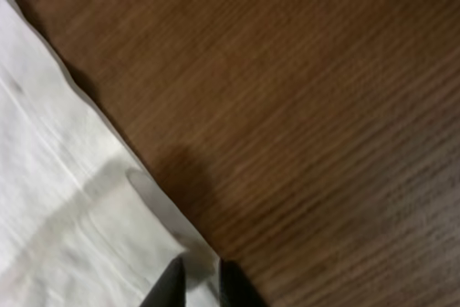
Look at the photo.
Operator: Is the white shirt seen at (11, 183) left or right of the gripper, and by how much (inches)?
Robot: 3 inches to the left, more or less.
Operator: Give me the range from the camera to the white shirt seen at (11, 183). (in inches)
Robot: 5 inches, roughly.
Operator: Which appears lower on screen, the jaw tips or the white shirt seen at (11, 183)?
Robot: In the shot, the jaw tips appear lower than the white shirt seen at (11, 183).
